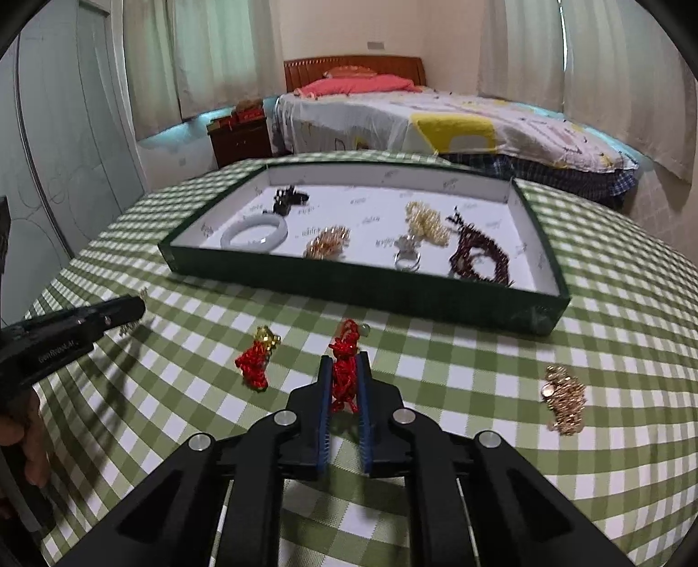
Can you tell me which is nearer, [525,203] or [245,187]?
[525,203]

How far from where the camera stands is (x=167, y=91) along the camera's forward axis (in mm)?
1466

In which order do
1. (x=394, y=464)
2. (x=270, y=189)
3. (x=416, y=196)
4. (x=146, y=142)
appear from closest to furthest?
1. (x=394, y=464)
2. (x=416, y=196)
3. (x=270, y=189)
4. (x=146, y=142)

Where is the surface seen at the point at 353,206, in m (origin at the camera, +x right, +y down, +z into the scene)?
(0.006, -0.083, 0.296)

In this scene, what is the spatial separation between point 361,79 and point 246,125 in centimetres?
94.7

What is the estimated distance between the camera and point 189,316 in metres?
0.19

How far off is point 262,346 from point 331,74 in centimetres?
239.8

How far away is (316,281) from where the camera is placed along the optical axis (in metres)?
0.18

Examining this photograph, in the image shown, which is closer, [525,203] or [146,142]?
[525,203]

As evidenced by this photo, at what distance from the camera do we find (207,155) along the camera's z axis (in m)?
2.06

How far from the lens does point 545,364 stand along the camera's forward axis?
134 millimetres

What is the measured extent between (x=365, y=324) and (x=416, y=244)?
9.7 centimetres

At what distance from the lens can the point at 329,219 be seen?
27.9 centimetres

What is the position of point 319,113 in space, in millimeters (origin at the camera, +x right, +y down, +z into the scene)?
(-116, -688, 971)

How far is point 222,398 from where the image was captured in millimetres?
138

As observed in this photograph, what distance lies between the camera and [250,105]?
5.734 feet

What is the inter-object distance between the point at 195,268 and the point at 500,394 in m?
0.25

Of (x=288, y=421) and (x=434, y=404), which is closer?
(x=288, y=421)

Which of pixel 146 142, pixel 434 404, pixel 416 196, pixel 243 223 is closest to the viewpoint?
pixel 434 404

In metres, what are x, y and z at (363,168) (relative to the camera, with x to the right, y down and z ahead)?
(0.019, -0.144, 0.327)

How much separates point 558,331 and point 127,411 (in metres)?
0.30

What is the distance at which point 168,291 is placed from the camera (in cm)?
21.7

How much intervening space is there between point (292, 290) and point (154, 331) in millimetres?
121
